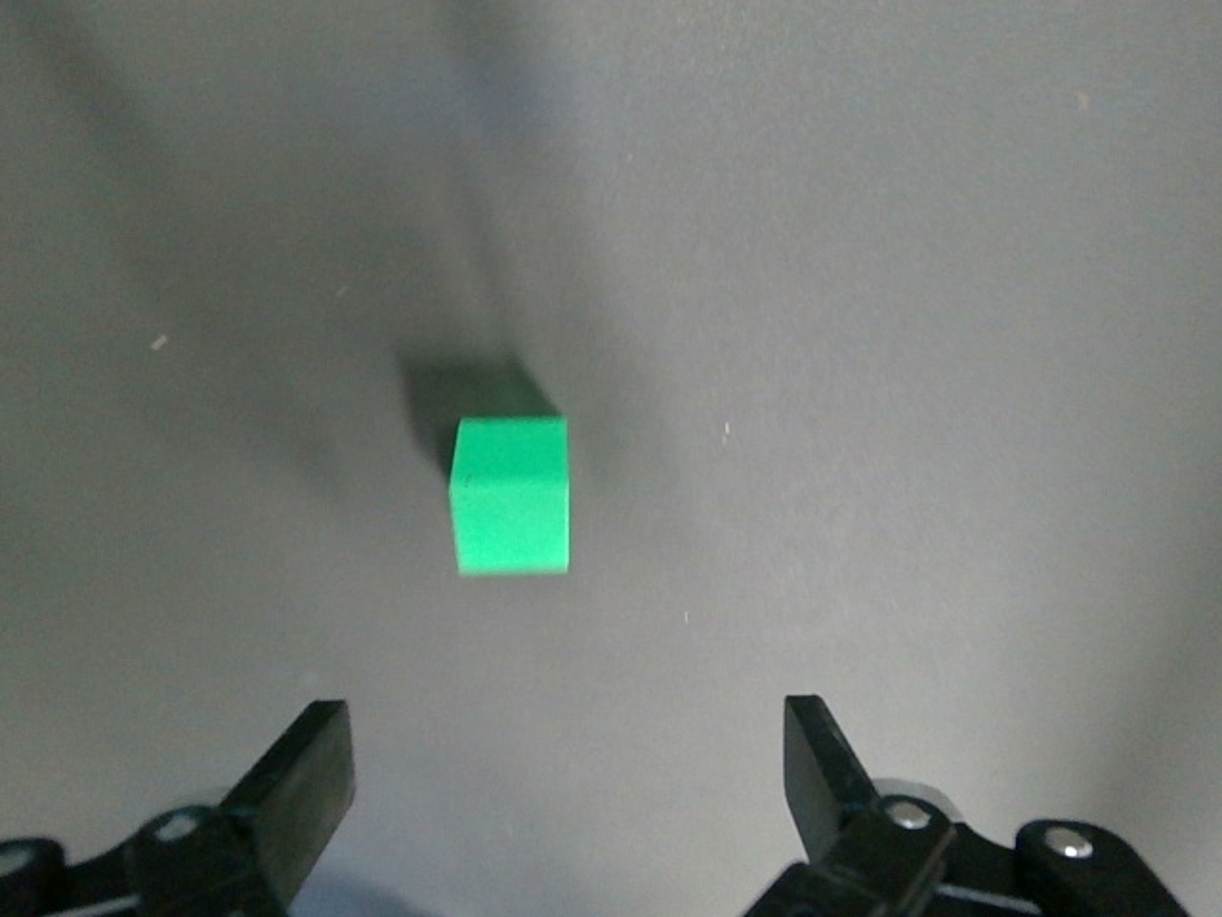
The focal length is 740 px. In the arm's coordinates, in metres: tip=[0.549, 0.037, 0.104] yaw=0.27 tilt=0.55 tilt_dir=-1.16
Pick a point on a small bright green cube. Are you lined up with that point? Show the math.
Small bright green cube: pixel (510, 459)
Where the gripper would land: (560, 522)
Error right in the image ≈ -0.013 m
Error up in the image ≈ 0.015 m
Image right, in the arm's axes = (cos(yaw), sin(yaw)) = (cos(0.27), sin(0.27)) = (0.964, 0.267)
Image up, in the arm's axes = (-sin(yaw), cos(yaw)) = (-0.267, 0.964)
Move = error right × image right + error up × image up = -0.013 × (0.964, 0.267) + 0.015 × (-0.267, 0.964) = (-0.017, 0.011) m
Goal = tip + move = (0.549, 0.037) + (-0.017, 0.011) = (0.532, 0.048) m
Length of the move = √((-0.017)² + 0.011²) = 0.02025 m
Lined up (within 0.02 m)? 0.02025 ≥ 0.02, so no
